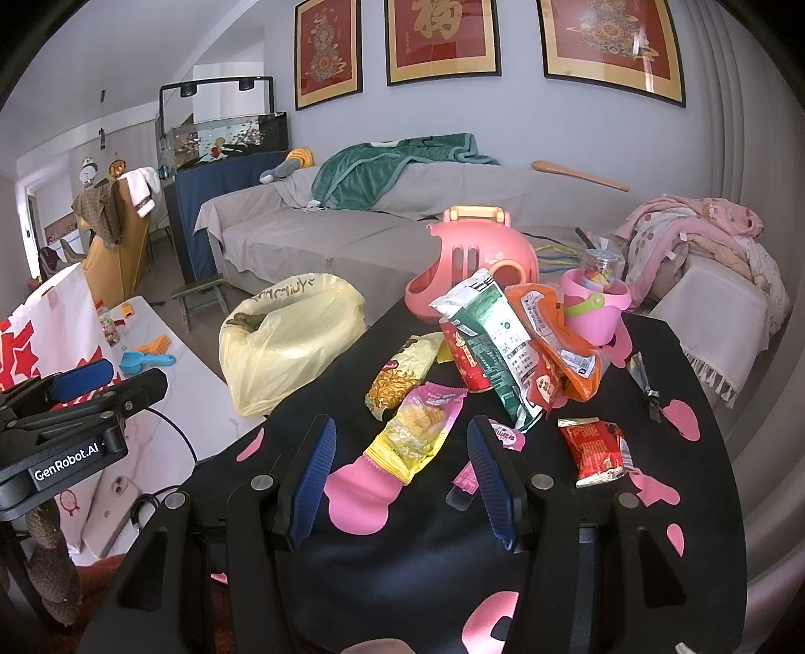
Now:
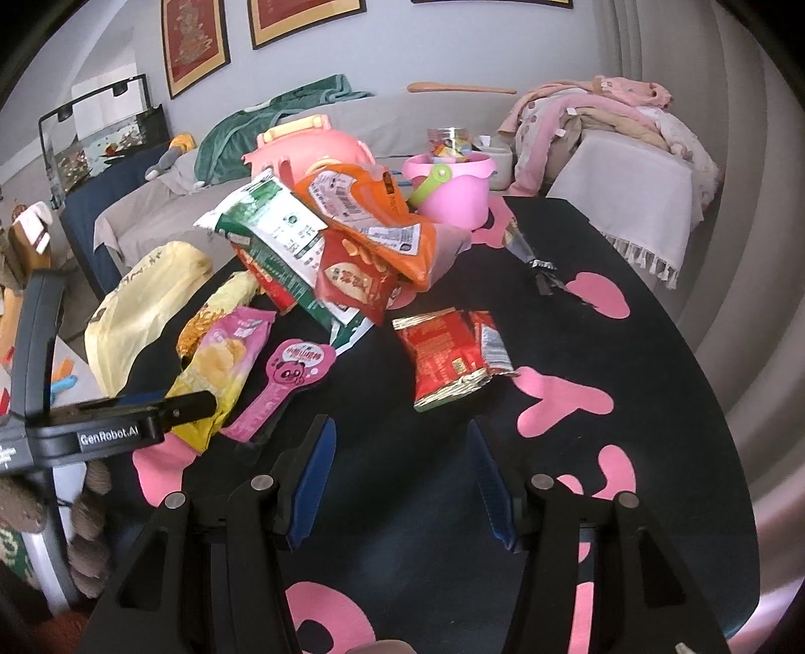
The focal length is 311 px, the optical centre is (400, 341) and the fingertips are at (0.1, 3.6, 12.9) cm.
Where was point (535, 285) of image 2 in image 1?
[647, 410]
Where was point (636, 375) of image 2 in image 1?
[696, 482]
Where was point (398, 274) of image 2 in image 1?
[564, 385]
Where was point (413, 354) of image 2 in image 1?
[578, 450]
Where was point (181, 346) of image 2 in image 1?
[381, 398]
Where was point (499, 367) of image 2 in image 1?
[629, 467]
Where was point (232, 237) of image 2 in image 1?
[462, 328]
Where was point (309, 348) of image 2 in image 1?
[503, 429]
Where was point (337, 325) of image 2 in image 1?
[524, 416]
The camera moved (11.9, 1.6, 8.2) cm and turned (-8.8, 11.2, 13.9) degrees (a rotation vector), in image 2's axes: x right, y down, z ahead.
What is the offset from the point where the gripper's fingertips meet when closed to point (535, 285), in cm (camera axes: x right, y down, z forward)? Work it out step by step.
Match in image 1: (647, 410)
Lens distortion: too large to triangulate
Depth by eye ≈ 25.9 cm
Right of the camera ≈ 12.2 cm
Down from the camera ≈ -5.0 cm
From the fingertips = (right, down, depth) - fingertips = (12.2, -5.0, 25.9) - (0.1, 3.6, 12.9) = (12.1, -8.6, 13.0) cm
Would closing now pinch that exact spot? no
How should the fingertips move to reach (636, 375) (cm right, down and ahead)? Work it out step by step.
Match in image 1: (696, 482)
Lens distortion: too large to triangulate
Depth by eye ≈ 17.3 cm
Right of the camera ≈ 16.8 cm
Down from the camera ≈ 2.4 cm
From the fingertips = (right, down, depth) - fingertips = (16.8, 2.4, 17.3) - (0.1, 3.6, 12.9) = (16.7, -1.2, 4.4) cm
Would closing now pinch that exact spot? no
